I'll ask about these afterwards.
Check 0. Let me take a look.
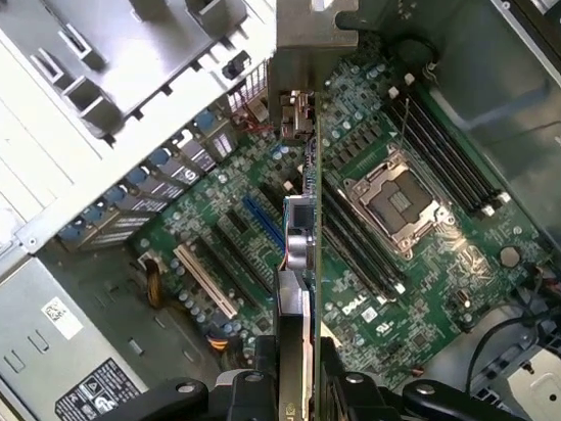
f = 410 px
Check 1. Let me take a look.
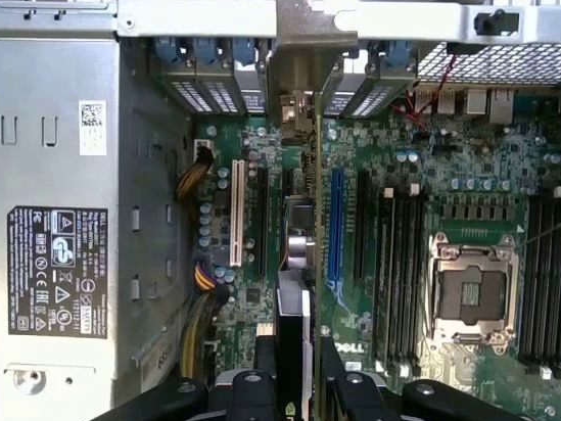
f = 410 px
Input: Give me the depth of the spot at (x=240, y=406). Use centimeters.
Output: 9.5 cm.
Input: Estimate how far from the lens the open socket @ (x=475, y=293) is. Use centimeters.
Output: 33.8 cm.
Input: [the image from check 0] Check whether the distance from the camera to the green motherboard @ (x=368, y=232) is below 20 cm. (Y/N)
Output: N.
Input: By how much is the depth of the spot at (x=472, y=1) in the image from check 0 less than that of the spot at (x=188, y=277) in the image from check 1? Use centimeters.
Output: 5.8 cm.
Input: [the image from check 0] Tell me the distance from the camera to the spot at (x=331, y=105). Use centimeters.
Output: 40.2 cm.
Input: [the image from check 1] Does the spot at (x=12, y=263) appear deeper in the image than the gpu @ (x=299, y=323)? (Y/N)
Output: Y.
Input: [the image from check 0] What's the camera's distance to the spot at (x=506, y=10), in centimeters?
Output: 25.9 cm.
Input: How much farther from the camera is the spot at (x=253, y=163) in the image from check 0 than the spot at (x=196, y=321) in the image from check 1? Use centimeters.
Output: 14.0 cm.
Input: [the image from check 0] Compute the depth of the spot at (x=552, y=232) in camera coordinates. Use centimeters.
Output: 39.5 cm.
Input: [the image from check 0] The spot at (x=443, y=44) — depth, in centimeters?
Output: 34.6 cm.
